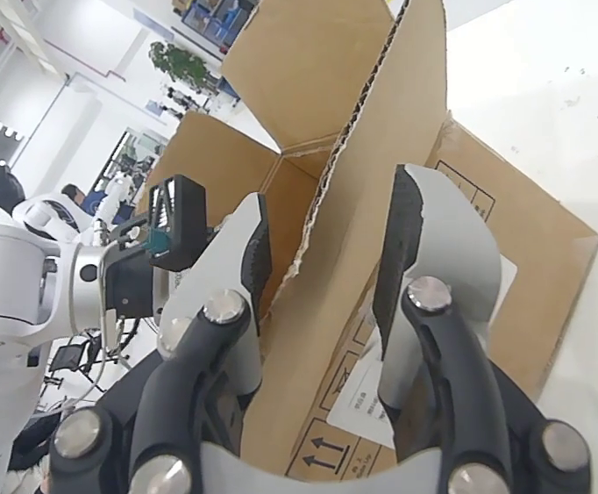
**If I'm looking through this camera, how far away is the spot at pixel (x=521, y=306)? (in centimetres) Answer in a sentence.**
The camera sees the spot at pixel (x=521, y=306) at a depth of 25.9 cm.

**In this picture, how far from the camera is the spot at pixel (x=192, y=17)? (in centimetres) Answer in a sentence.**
Measured from the camera, the spot at pixel (x=192, y=17) is 613.0 cm away.

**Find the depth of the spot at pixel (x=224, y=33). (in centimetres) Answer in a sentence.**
The estimated depth of the spot at pixel (x=224, y=33) from the camera is 619.3 cm.

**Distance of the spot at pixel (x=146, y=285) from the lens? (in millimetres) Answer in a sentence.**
The distance between the lens and the spot at pixel (x=146, y=285) is 367 mm.

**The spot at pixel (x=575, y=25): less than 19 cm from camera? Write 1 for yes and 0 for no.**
0

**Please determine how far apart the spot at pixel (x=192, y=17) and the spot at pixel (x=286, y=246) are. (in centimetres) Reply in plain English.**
Straight-line distance, the spot at pixel (x=192, y=17) to the spot at pixel (x=286, y=246): 684.9 cm.

